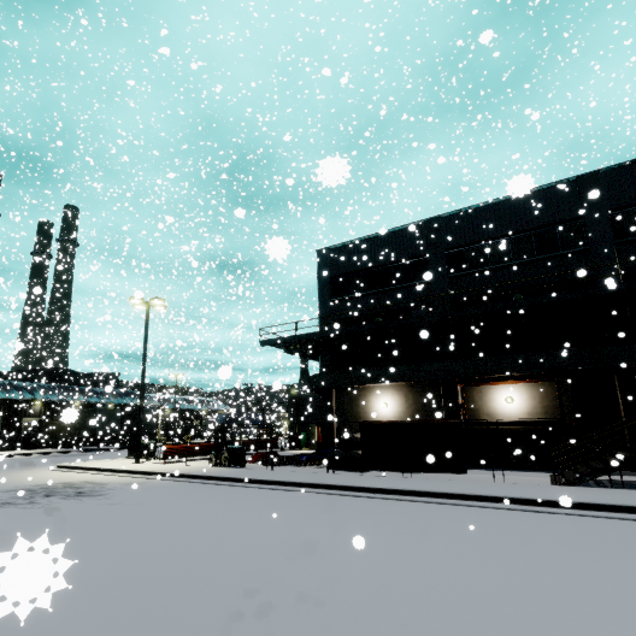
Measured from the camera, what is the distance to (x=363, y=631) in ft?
13.4

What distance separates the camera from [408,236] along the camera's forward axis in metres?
26.4

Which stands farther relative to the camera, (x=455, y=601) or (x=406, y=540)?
(x=406, y=540)

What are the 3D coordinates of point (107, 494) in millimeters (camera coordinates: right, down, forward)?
(-7439, 6253, 12793)

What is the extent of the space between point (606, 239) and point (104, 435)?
46.0 metres

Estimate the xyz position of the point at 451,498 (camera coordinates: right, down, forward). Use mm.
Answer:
(3853, 5292, 11217)

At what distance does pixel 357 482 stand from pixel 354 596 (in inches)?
348

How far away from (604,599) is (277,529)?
573 centimetres

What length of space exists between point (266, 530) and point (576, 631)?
577 centimetres

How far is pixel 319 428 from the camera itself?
3504 centimetres

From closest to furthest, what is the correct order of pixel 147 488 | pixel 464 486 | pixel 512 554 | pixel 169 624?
1. pixel 169 624
2. pixel 512 554
3. pixel 464 486
4. pixel 147 488

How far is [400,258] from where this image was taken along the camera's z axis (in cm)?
2628

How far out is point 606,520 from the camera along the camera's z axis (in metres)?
9.04

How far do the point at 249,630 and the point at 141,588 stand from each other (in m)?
2.08

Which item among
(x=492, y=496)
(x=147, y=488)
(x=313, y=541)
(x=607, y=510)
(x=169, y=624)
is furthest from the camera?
(x=147, y=488)

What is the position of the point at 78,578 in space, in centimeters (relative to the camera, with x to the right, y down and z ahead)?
(-366, 400, 544)

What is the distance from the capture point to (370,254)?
2744 cm

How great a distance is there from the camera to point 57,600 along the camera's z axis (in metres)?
4.70

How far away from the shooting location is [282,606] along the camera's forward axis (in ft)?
15.2

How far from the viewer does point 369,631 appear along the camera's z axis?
4075 millimetres

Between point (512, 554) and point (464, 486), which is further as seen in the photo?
point (464, 486)

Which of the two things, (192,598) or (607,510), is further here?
(607,510)

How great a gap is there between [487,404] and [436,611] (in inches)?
745
